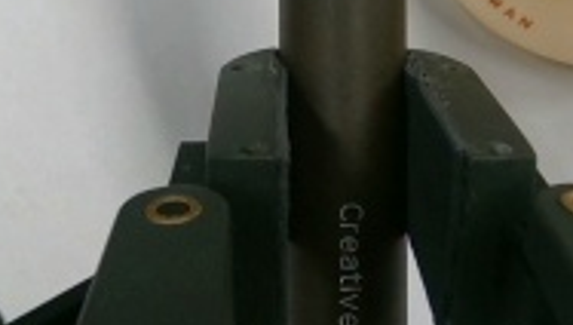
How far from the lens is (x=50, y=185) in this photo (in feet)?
0.572

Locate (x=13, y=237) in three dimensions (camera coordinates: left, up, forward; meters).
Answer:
(0.068, -0.019, 0.168)

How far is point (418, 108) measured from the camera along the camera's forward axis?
0.287 ft

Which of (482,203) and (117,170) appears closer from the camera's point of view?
(482,203)

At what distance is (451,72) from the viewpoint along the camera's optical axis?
9.1 cm

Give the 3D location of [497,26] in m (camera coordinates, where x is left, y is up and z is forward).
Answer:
(-0.059, 0.038, 0.184)

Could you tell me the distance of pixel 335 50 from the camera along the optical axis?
88 mm

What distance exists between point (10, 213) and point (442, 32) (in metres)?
0.131

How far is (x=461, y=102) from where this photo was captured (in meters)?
0.083

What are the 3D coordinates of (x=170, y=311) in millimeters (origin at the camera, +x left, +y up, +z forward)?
(10, -13, 58)

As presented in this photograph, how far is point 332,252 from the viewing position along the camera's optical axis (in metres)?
0.093

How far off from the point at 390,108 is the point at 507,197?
0.023 meters

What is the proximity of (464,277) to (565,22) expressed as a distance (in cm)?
11.9

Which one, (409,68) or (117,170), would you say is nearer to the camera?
(409,68)

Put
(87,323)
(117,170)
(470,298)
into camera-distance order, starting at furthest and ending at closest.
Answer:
(117,170), (470,298), (87,323)

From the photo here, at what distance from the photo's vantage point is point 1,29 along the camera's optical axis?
7.64 inches

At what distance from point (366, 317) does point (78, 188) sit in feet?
0.342

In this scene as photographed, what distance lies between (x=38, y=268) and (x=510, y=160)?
0.129 meters

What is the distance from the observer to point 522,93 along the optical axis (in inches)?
7.51

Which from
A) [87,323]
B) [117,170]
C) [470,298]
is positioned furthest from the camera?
[117,170]

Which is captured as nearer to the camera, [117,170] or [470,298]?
[470,298]

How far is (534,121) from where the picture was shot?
187 mm
